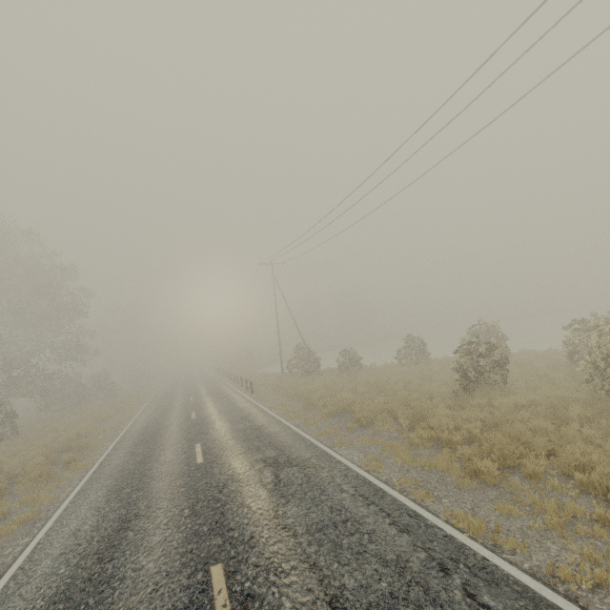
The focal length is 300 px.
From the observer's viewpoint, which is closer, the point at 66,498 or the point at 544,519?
the point at 544,519

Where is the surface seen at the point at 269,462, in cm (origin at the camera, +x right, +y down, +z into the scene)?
(-104, 459, 888)

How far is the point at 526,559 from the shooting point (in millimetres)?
4402

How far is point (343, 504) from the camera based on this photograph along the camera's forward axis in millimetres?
6188

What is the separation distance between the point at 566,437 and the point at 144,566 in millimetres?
9496

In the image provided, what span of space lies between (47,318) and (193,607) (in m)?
30.7

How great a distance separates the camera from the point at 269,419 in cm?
1401

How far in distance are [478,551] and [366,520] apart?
71.4 inches

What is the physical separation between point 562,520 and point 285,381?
69.4ft

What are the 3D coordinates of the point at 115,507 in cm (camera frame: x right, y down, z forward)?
(-476, 509, 767)

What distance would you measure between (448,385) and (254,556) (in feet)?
42.8

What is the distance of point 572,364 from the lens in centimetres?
1420

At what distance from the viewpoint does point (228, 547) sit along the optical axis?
17.5 feet

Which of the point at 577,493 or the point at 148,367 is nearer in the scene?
the point at 577,493

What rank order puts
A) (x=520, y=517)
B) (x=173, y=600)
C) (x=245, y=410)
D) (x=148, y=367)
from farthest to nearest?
(x=148, y=367) > (x=245, y=410) > (x=520, y=517) > (x=173, y=600)

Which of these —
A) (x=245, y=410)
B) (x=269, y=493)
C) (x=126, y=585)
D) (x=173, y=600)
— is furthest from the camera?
(x=245, y=410)

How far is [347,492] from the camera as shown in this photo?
6.66 meters

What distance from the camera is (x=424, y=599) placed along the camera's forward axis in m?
3.81

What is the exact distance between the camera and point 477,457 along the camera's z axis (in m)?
6.92

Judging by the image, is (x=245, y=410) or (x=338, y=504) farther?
(x=245, y=410)

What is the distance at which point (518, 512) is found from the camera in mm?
5430

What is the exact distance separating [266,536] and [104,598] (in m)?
2.54

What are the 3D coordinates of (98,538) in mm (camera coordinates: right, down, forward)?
(-4342, 4904, 6418)
